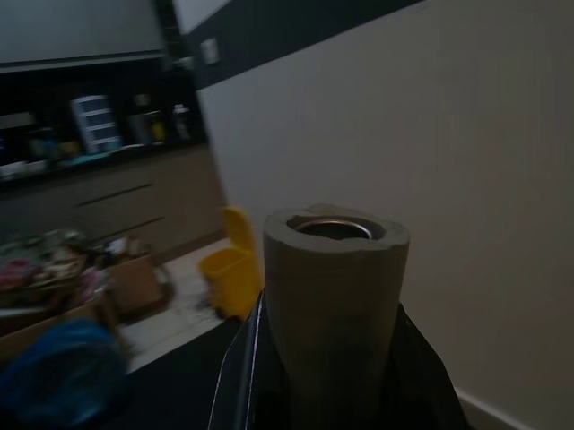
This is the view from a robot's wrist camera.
> I'd like to know which is nearer the camera: point [307, 49] or point [372, 388].
a. point [307, 49]
b. point [372, 388]
b.
> Give me the direct distance from point [372, 388] to point [496, 397].
a. 1.711 m
b. 0.982 m
c. 2.980 m
b.
> What depth would a depth sensor at the camera report for point [326, 56]?
a. 0.898 m
b. 0.560 m
c. 2.306 m
d. 1.439 m
a.
> Please report the distance between the lens and point [496, 397].
a. 1.597 m
b. 3.036 m
c. 0.441 m
d. 0.840 m
d.
